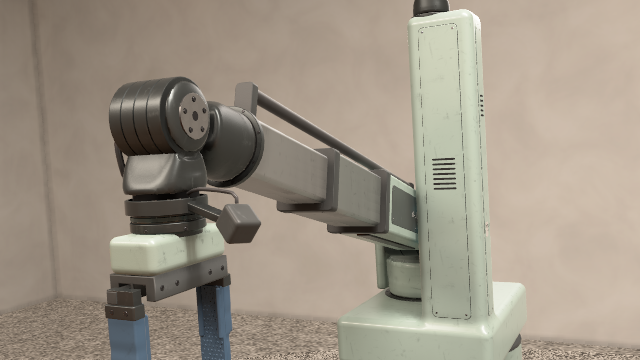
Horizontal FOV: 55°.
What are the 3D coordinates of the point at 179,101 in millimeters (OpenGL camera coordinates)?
(-113, 63, -492)

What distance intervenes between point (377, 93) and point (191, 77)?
4.843 feet

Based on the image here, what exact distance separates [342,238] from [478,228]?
10.006 ft

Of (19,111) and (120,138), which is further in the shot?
(19,111)

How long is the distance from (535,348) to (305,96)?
2.079m

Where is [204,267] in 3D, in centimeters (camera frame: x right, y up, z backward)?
(-10.0, -7.6, -53.1)

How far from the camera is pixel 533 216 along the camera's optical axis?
3451mm

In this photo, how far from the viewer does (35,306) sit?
5.083m

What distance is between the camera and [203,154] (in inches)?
21.59

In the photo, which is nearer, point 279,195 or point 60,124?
point 279,195

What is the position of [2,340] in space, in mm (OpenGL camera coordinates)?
(-2154, -1089, -4153)

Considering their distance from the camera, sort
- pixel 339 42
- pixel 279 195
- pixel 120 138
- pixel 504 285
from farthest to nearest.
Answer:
pixel 339 42, pixel 504 285, pixel 279 195, pixel 120 138

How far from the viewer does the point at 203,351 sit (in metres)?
0.581

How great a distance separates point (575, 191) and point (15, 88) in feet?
14.245

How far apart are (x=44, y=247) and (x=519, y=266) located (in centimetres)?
391.6

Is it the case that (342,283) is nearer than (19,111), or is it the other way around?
(342,283)

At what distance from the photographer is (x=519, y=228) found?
11.454 feet

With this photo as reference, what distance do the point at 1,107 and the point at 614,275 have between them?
4.596m

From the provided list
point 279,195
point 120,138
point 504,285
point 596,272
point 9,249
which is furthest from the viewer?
point 9,249

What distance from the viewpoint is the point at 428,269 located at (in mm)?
1026

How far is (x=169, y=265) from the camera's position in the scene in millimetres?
491

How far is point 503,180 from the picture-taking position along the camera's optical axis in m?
3.512

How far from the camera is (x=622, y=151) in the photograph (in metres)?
3.217
